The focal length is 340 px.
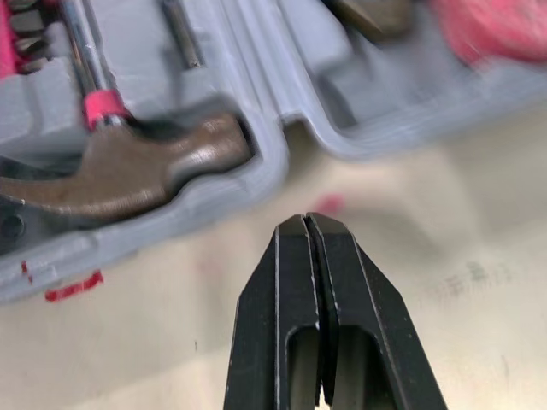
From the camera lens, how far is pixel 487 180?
4.05 inches

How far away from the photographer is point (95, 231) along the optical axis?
0.10 metres

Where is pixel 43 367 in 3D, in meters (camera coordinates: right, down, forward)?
(-0.077, 0.053, 0.109)

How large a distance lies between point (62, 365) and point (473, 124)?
0.485 feet

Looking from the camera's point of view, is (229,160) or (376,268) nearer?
(376,268)

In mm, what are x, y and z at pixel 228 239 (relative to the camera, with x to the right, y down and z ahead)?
(-15, 10, 109)

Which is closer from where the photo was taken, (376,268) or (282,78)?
(376,268)

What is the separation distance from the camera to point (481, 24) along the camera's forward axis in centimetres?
9.3

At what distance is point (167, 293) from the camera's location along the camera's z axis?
109 mm

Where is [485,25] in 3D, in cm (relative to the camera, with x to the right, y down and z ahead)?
(6.0, -5.2, 9.3)

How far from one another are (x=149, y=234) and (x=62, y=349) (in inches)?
2.14

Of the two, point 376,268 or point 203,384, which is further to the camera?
point 203,384

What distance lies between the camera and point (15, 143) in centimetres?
9.9

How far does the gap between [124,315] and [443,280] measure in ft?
0.34

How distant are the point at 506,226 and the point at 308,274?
0.07 meters

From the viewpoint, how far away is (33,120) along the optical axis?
100 mm

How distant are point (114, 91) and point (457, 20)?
108mm

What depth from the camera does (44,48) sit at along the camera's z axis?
4.28 inches

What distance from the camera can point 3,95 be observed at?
101 millimetres

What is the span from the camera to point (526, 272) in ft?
0.33

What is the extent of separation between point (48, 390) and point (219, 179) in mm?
90
